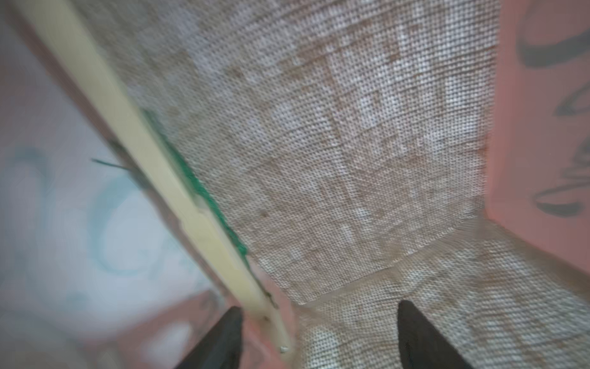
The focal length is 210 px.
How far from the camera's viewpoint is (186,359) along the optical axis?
6.2 centimetres

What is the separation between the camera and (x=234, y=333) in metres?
0.084

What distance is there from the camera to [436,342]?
66mm

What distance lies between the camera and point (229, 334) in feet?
0.257

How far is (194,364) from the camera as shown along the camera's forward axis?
2.42 inches

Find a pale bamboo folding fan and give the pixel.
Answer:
(170, 179)

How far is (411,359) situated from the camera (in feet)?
0.250

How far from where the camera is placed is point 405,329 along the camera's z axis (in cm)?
8.0
